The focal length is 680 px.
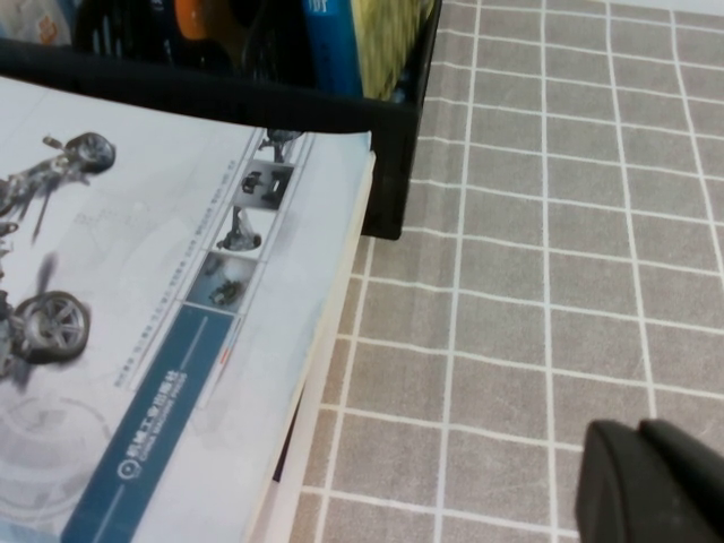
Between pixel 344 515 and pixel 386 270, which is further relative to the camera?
pixel 386 270

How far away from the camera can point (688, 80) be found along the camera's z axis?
0.494 metres

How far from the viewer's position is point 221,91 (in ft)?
1.057

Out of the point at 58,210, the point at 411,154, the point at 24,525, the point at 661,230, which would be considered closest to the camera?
the point at 24,525

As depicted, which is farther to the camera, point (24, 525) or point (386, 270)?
point (386, 270)

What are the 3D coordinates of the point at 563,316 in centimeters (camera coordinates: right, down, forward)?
(10.9, 1.5, 36.6)

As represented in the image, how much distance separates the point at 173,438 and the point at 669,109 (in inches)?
15.94

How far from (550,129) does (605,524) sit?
1.278 feet

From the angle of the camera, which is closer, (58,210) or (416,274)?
(58,210)

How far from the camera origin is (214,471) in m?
0.229

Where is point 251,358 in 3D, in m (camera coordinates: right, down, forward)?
(-0.040, 0.026, 0.254)

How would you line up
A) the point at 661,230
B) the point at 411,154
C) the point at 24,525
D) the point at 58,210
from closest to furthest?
the point at 24,525 → the point at 58,210 → the point at 411,154 → the point at 661,230

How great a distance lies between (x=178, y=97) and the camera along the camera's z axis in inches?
12.98

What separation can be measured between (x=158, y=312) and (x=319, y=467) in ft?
0.335

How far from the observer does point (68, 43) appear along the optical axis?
0.416 metres

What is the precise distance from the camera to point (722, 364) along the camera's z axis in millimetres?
354

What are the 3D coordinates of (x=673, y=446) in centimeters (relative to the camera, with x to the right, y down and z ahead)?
(4.7, 2.4, 10.3)

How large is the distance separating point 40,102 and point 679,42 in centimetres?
44.7

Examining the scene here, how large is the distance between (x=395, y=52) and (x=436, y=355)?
212mm

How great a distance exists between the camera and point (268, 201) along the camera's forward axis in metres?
0.294

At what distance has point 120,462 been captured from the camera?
0.746 feet

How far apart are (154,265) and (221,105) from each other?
96mm

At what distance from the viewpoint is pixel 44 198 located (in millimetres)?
293
